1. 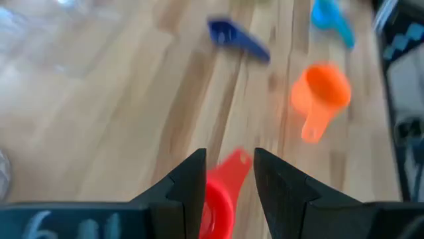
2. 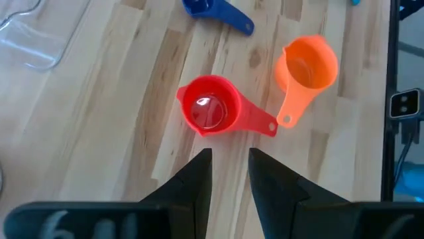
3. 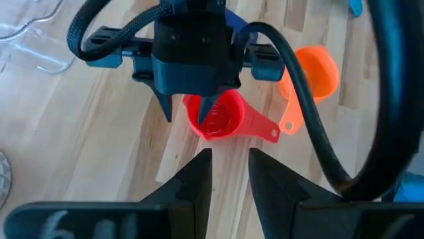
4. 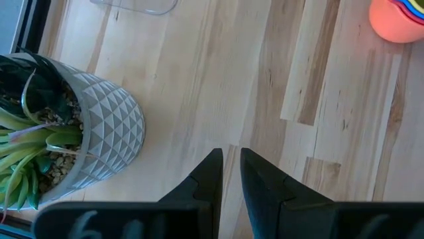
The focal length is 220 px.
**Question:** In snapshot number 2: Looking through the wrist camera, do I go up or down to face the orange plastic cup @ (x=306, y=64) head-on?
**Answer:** up

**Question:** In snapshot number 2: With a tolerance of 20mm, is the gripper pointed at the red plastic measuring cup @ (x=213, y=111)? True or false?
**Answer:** false

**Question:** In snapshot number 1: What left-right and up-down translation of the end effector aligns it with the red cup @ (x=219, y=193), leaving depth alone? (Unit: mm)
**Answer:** 4 left, then 103 down

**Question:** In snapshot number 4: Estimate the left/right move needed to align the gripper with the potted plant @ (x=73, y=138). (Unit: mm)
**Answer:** 125 left

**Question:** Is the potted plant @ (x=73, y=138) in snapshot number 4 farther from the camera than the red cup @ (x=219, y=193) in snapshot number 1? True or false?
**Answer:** false

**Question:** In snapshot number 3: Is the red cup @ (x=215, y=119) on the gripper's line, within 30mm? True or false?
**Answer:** false

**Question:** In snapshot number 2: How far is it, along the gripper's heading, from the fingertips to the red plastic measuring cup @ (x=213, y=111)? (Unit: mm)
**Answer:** 187

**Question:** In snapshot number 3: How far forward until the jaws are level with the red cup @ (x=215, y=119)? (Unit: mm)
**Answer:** 210

